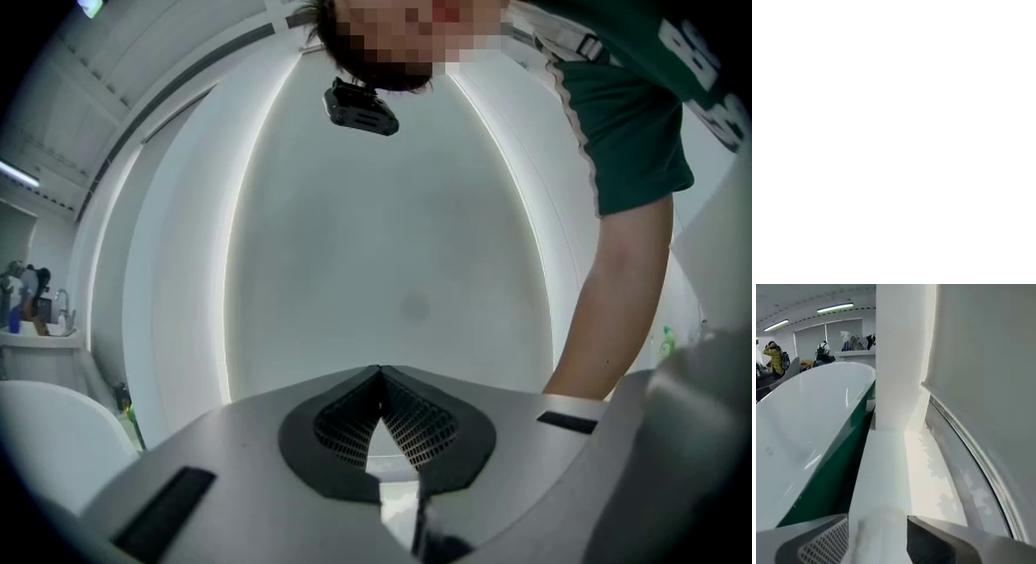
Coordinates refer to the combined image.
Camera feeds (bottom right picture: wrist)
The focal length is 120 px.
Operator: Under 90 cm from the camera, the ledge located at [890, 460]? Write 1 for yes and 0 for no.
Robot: 1
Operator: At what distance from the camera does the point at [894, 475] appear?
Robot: Around 30.3 cm
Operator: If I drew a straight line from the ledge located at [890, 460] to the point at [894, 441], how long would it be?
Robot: Around 9.1 cm
